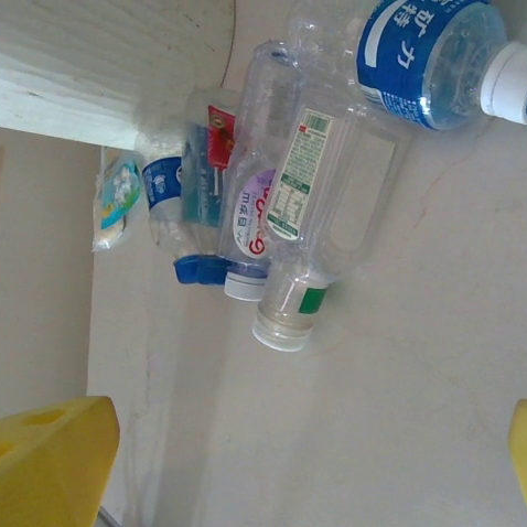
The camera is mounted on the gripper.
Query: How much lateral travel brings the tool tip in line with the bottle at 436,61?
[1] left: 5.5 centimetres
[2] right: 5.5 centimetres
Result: [2] right: 5.5 centimetres
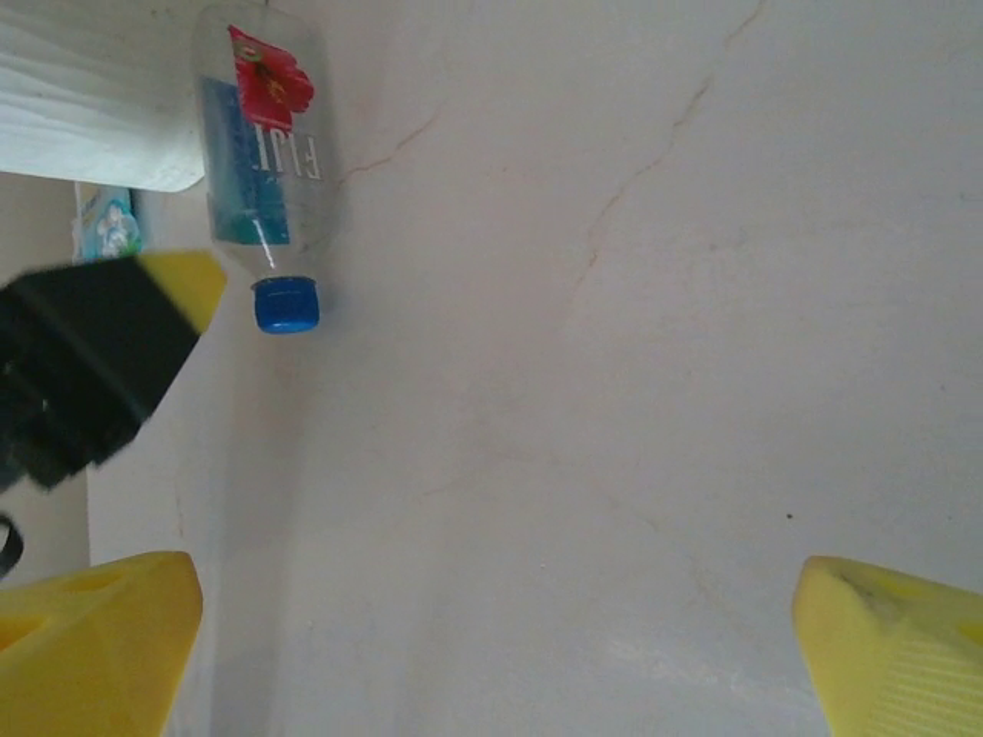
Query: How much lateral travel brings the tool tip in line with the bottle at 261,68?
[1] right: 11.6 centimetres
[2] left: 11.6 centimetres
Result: [2] left: 11.6 centimetres
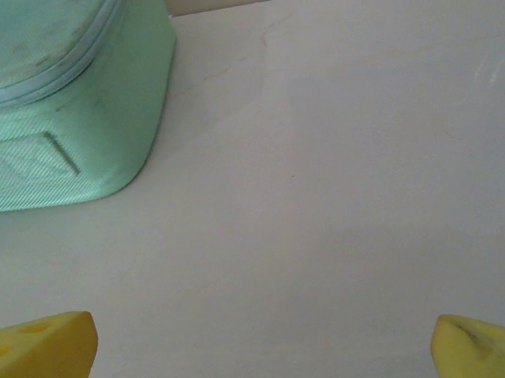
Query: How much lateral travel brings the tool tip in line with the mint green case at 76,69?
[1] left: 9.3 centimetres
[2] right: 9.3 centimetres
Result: [1] left: 9.3 centimetres
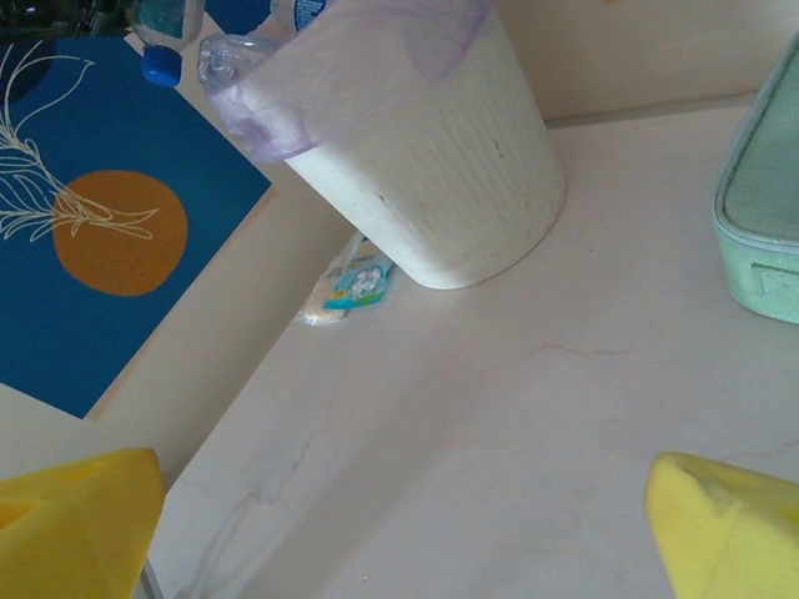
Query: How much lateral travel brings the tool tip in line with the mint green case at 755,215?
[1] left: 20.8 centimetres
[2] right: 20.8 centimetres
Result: [2] right: 20.8 centimetres
